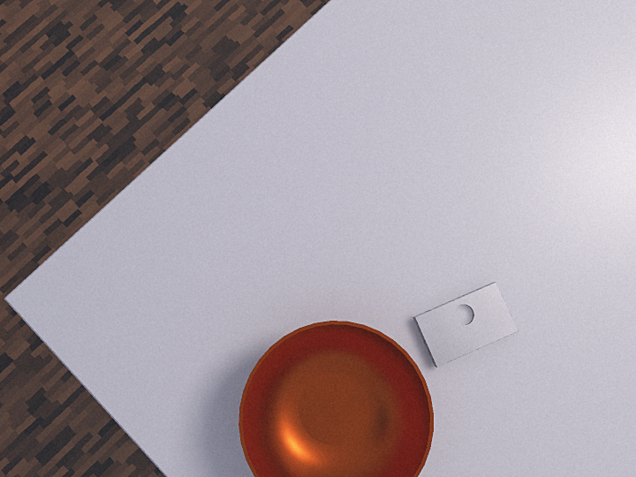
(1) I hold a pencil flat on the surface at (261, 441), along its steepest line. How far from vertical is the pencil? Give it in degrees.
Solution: 34
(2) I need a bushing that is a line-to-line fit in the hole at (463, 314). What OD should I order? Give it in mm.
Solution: 19
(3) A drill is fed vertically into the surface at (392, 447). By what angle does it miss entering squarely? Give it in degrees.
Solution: 44
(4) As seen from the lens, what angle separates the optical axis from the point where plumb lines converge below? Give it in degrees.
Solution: 7
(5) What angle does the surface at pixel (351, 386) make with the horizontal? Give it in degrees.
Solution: 0
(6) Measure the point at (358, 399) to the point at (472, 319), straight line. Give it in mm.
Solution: 127
